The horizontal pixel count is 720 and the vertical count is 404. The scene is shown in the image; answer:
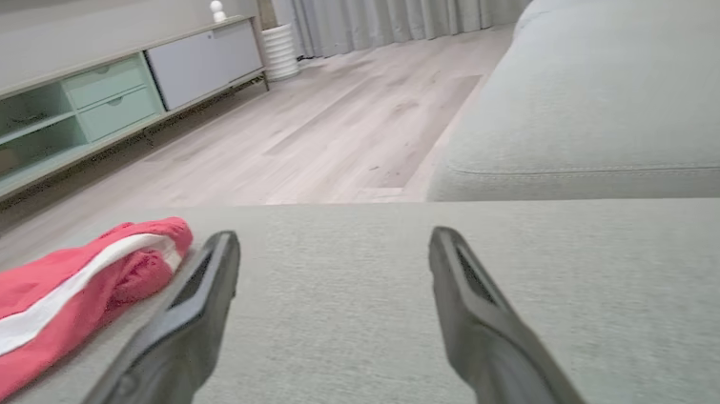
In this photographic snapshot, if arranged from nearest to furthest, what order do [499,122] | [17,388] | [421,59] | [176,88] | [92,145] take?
[17,388], [499,122], [92,145], [176,88], [421,59]

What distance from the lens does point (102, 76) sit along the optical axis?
203.8 centimetres

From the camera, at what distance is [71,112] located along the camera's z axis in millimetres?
1922

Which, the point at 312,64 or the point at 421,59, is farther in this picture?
the point at 312,64

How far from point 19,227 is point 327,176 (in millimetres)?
1265

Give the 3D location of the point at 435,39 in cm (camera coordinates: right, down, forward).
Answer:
(54.1, -118.0, 345.8)

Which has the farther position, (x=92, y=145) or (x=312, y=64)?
(x=312, y=64)

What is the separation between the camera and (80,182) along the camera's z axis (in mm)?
2141

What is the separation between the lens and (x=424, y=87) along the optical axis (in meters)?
2.299

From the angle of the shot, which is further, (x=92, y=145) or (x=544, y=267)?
(x=92, y=145)

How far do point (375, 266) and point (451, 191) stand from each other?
27.6 centimetres

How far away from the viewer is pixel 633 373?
0.699 feet

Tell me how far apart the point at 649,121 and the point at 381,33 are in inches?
136.50

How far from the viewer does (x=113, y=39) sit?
8.036ft

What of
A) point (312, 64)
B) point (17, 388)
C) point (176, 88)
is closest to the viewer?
point (17, 388)

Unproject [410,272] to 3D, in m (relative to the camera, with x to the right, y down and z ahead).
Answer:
(0.034, 0.048, 0.319)

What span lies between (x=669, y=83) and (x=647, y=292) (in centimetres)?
44.1

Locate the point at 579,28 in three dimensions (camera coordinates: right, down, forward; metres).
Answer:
(0.451, -0.359, 0.996)

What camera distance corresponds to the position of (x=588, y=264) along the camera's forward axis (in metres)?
0.293

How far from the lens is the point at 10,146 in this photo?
190.6 cm

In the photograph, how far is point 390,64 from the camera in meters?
3.035

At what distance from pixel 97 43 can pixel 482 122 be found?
2413mm

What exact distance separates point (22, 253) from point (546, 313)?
1777 mm
